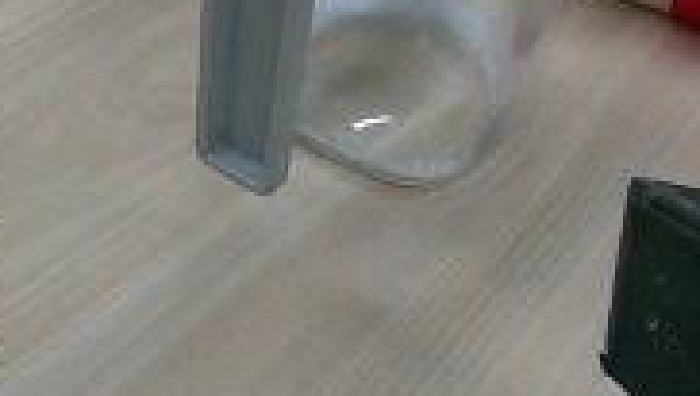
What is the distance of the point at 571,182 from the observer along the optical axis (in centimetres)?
22.6

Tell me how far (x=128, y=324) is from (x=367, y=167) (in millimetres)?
74

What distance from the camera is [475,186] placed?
0.221 meters

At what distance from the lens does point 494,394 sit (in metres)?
0.180

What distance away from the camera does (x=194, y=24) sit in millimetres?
255

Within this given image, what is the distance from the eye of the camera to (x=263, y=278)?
7.55 inches

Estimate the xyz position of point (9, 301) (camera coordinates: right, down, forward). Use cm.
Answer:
(-7.6, 2.3, 17.8)

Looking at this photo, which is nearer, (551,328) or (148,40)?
(551,328)

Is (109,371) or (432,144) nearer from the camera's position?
(109,371)

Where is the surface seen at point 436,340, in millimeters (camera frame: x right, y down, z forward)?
(18, 31, 187)

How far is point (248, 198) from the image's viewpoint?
8.20 inches

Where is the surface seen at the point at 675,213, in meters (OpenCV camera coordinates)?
(0.033, 0.001, 0.091)

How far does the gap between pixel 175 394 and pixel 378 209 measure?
71mm

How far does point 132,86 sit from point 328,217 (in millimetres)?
72

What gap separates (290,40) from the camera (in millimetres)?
153

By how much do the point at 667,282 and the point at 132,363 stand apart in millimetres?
116

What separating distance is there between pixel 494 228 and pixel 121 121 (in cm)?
10.2

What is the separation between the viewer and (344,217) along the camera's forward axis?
20.8 cm

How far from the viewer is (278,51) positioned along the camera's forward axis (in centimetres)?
15.4
